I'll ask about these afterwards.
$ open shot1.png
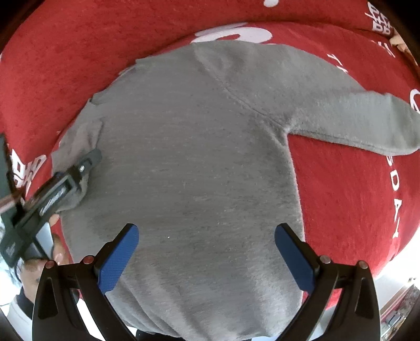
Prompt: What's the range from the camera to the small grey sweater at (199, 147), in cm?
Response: 17.9 cm.

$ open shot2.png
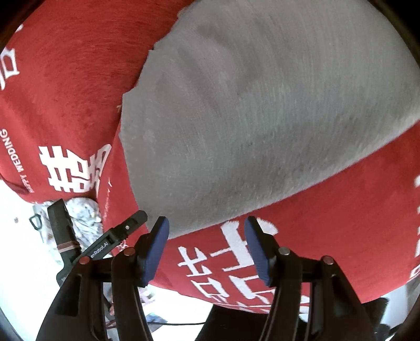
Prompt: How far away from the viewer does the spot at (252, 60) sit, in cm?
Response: 10.4 cm.

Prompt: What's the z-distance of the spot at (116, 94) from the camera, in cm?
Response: 27.3 cm.

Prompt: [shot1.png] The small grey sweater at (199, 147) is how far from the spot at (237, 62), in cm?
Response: 12.4 cm.

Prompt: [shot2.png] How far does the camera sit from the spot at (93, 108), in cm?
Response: 26.9 cm.

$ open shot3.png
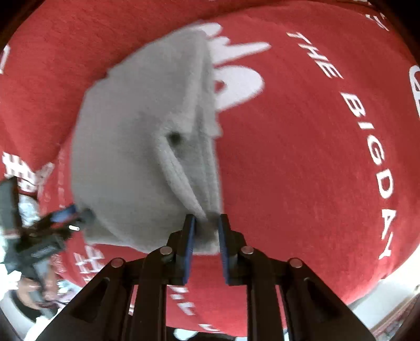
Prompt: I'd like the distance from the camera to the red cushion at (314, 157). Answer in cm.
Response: 12.2 cm.

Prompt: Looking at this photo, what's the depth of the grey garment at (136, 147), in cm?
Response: 17.6 cm.

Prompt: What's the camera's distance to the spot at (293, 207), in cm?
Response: 12.5 cm.

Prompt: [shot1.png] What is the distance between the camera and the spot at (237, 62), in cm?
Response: 16.5 cm.

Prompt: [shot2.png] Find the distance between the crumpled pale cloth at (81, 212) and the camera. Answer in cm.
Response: 61.0 cm.

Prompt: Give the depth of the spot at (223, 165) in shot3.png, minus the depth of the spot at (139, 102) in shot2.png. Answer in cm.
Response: -7.8 cm.

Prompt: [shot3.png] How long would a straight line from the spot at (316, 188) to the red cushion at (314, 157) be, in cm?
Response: 2.8 cm.

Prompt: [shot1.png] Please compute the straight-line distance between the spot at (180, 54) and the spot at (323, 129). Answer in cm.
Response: 22.2 cm.

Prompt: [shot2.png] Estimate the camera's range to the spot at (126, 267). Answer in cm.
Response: 6.1 cm.

